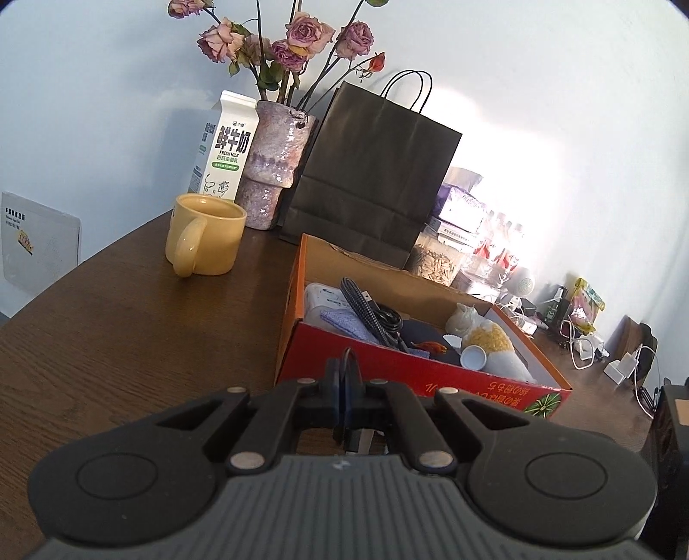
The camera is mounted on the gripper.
[request] For this image, determine the depth of the surface at 145,424. I need it in cm. Reply in plain English.
[reply] Depth: 6.4 centimeters.
[request] Which is farther out, the surface at 544,153 or the surface at 293,250? Reply in plain English.
[reply] The surface at 544,153 lies farther out.
[request] What distance separates the surface at 560,97 from the camera? I need it in cm. Reply in plain English.
[reply] 60.2 centimeters.
[request] What is the distance between the surface at 145,424 and the surface at 560,97, measured point to point? I need it in cm. Reply in plain English.
[reply] ~99.6 centimeters
[request] In terms of distance from the camera, does the surface at 421,351 exceed the surface at 208,341?
[reply] Yes.
